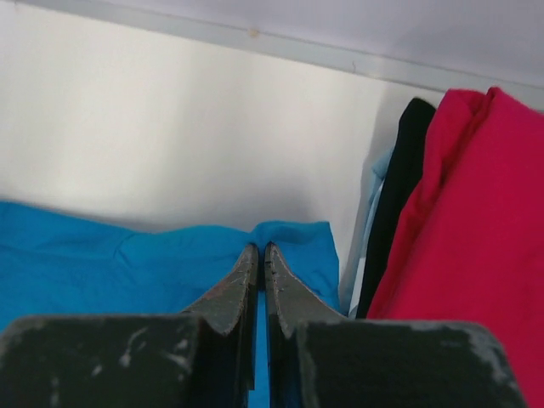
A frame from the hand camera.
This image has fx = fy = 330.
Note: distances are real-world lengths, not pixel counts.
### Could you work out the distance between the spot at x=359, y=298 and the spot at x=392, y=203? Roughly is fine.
~8cm

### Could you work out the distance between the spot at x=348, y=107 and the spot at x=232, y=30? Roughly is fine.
~14cm

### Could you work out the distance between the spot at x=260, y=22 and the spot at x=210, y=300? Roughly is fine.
~29cm

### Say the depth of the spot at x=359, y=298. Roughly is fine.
Looks like 27cm.

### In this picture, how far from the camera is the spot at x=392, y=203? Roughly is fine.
About 26cm from the camera.

